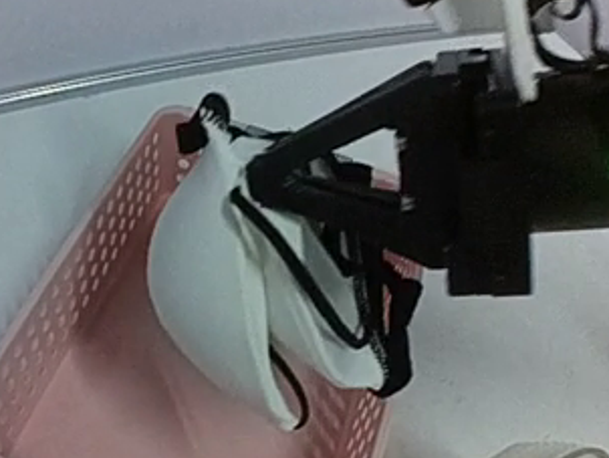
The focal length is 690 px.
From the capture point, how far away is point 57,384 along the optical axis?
0.414 m

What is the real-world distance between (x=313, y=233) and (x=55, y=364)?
23.0 cm

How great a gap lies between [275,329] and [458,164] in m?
0.102

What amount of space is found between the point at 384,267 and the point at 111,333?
0.224 metres

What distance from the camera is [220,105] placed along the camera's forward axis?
11.51 inches

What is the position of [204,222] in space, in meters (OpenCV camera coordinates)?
(-0.038, -0.002, 0.264)

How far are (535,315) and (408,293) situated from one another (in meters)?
0.256

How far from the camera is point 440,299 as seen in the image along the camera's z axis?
0.527m

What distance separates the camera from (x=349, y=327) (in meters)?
0.284

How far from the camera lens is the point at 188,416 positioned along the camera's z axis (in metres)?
0.421

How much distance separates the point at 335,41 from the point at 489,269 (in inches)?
23.08

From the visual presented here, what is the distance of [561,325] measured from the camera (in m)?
0.534

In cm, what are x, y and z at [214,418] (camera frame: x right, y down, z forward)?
(-5.6, 12.0, 42.4)

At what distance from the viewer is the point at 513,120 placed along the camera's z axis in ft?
0.680

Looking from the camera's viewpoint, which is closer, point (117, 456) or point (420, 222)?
point (420, 222)

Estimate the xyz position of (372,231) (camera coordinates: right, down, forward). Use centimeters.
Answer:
(2.4, 0.1, 24.4)

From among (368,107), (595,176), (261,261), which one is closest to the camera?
(595,176)

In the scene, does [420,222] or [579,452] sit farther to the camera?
[579,452]

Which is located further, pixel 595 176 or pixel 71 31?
pixel 71 31

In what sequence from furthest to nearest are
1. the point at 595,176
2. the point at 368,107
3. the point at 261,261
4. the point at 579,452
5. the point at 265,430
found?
the point at 265,430
the point at 579,452
the point at 261,261
the point at 368,107
the point at 595,176

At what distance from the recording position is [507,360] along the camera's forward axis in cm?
50.1

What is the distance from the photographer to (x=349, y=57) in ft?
2.376

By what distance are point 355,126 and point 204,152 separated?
7.2cm
